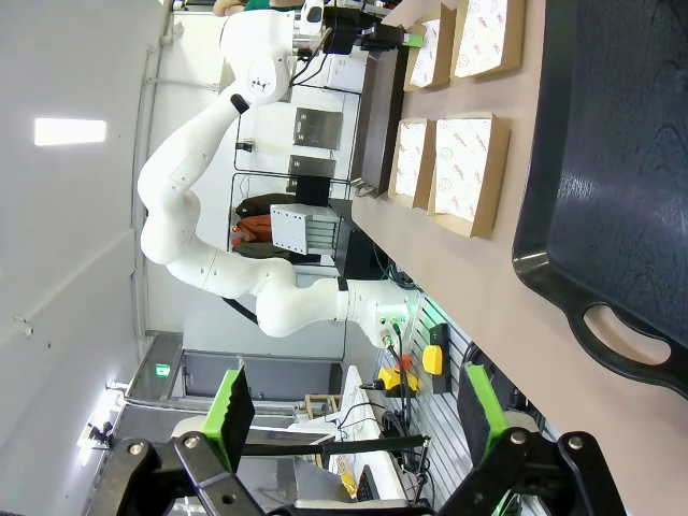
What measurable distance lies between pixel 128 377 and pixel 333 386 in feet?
8.416

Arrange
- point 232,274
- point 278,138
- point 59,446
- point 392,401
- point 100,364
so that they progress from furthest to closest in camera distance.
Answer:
1. point 278,138
2. point 100,364
3. point 59,446
4. point 392,401
5. point 232,274

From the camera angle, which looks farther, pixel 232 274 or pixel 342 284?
pixel 342 284

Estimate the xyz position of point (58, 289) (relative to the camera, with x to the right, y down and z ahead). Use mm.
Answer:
(-2064, 168, 2268)

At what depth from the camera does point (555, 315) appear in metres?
0.318

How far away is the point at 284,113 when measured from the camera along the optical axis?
3947mm

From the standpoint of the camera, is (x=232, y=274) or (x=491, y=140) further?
(x=232, y=274)

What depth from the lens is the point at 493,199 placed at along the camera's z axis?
416mm

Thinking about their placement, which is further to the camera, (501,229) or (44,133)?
(44,133)

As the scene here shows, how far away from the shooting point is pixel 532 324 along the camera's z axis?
0.347 m

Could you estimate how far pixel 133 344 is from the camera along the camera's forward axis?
3863 millimetres

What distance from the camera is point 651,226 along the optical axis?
8.37 inches

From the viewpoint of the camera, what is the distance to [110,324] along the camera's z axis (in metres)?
3.230

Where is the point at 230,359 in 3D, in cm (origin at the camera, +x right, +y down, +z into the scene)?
(-143.8, 116.5, 463.8)

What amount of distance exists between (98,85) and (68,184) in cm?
87.4

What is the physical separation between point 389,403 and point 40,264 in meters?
2.382

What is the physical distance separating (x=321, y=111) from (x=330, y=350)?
9.442 ft

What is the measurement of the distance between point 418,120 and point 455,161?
148mm

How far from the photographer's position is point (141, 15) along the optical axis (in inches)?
111.51

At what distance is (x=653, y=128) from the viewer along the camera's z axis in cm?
20.5

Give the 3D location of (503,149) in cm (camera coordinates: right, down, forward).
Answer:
(17.8, -13.1, 40.1)

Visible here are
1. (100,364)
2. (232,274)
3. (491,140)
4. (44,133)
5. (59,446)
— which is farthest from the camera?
(100,364)

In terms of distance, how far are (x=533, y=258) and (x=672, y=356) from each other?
0.545 feet
